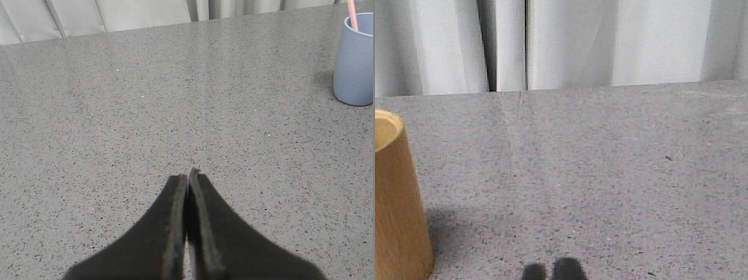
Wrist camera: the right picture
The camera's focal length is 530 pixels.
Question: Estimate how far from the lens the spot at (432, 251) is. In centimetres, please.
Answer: 44.8 centimeters

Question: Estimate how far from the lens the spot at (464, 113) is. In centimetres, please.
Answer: 67.2 centimeters

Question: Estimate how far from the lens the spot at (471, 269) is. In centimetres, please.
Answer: 42.7 centimeters

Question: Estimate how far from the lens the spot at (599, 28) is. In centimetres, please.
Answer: 71.7 centimeters

